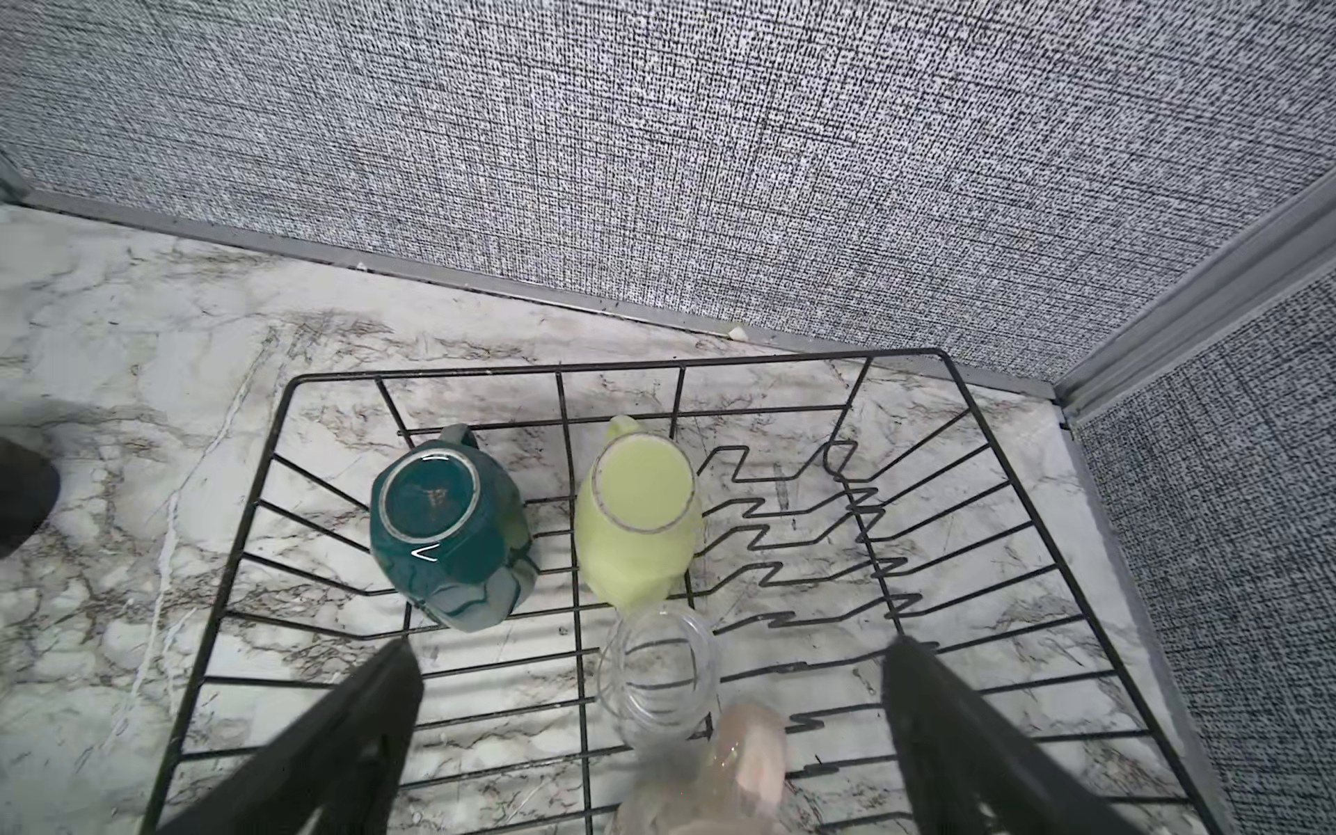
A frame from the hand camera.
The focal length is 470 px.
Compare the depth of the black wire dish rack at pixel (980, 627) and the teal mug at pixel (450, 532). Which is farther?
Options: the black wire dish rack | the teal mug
the black wire dish rack
